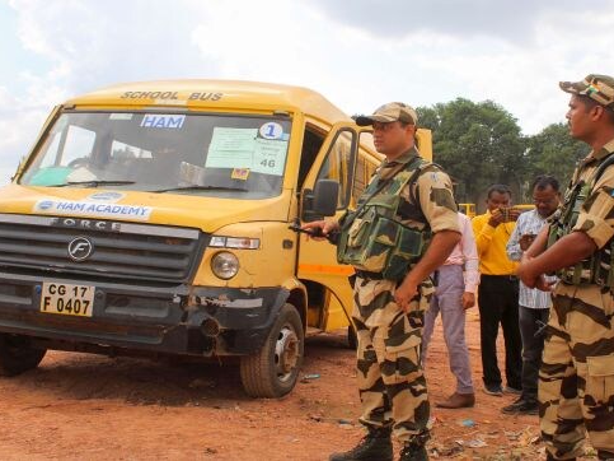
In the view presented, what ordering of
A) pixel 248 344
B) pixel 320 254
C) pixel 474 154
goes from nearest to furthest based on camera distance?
pixel 248 344
pixel 320 254
pixel 474 154

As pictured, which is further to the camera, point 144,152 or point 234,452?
point 144,152

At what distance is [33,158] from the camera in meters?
5.97

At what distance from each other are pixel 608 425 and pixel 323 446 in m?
1.89

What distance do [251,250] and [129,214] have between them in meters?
0.85

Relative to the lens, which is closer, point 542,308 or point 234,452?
point 234,452

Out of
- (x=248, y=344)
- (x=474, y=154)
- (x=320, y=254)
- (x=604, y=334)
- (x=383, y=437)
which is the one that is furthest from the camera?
(x=474, y=154)

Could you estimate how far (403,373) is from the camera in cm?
367

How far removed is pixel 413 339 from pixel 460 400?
6.88ft

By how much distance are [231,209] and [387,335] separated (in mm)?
1766

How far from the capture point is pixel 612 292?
3.01m

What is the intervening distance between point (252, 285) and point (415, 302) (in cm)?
153

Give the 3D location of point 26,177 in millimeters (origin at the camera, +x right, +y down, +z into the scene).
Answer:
(-2225, -419, 5822)

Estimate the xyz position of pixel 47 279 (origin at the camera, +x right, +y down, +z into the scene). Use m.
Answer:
(-1.73, 0.33, 4.89)

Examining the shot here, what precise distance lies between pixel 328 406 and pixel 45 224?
2418mm

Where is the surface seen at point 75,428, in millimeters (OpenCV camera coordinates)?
(-1400, 1198, 4434)

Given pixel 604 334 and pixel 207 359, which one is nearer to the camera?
pixel 604 334

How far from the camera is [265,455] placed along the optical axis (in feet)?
13.5

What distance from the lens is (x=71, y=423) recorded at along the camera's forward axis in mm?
4546

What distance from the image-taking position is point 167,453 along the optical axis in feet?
13.3

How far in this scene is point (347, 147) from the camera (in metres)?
6.41

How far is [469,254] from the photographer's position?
218 inches

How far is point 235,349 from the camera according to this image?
4.91 meters
